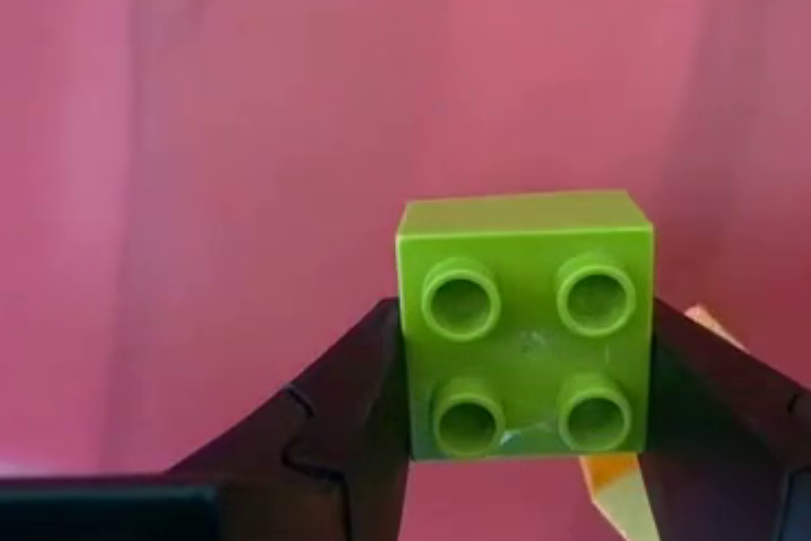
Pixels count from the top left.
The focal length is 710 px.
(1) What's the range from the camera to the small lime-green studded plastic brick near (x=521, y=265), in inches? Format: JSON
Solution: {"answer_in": 3.4}
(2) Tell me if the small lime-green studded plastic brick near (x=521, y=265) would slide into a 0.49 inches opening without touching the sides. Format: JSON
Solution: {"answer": false}
